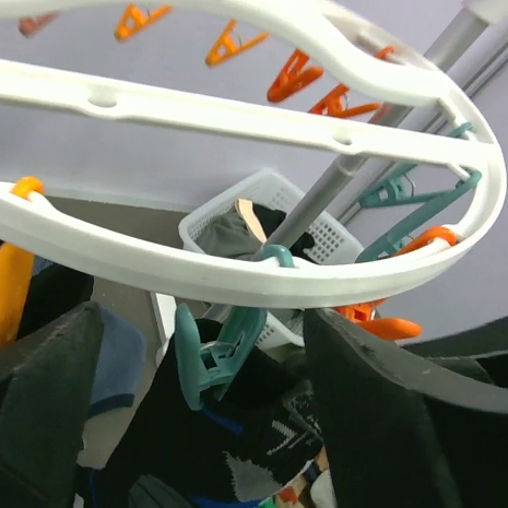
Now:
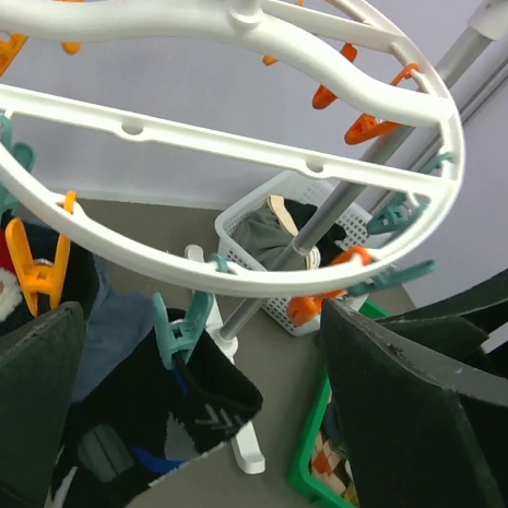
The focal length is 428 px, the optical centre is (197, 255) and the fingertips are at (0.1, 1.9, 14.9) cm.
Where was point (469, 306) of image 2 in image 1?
[487, 347]
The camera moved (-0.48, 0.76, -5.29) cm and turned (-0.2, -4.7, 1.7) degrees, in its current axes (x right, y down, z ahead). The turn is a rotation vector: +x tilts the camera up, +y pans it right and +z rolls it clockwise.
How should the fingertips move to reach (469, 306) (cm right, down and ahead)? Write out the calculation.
Match in image 1: (487, 347)
Lens distortion: small
Corrected for the turn = (487, 347) rotated by (0.2, 4.7, -1.7) degrees = (544, 341)
Shift in x = 544 - 469 = 75 px
Pixels from centre = 544 - 197 = 347 px
Depth = (focal length * move right - pixels from centre * move ahead) / shift = (428 * (-0.48) - 347 * (-5.29)) / 75 = (-205.44 - (-1835.63)) / 75 = 1630.19 / 75 = 21.7 cm
Right of the camera ≈ 14.0 cm
Down from the camera ≈ 2.7 cm
Offset = (right, down, depth) - fingertips = (14.0, 2.7, 21.7) - (0.1, 1.9, 14.9) = (13.9, 0.8, 6.8) cm
Between the fingers? no
